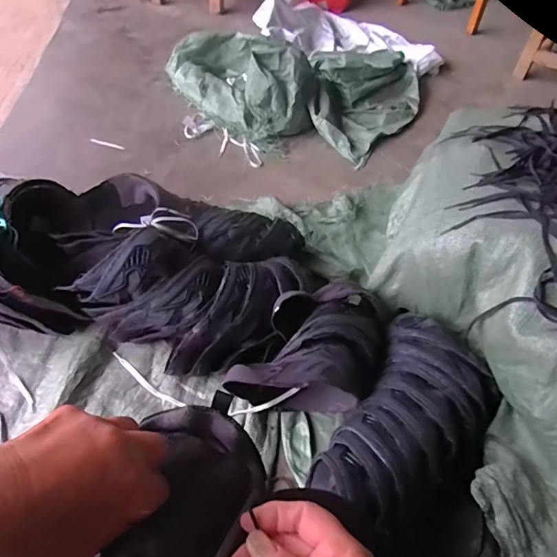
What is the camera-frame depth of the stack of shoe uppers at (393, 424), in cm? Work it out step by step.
Opposite edges: (460, 339), (365, 512)
Actual size across the line of sight ≈ 29.4 cm
Size in the image = √((460 - 365)² + (512 - 339)²) = 197 px
Focal length ≈ 460 px
Distance from the camera = focal length · actual size / size in the image = 460 · 29.4 / 197 = 68.6 cm
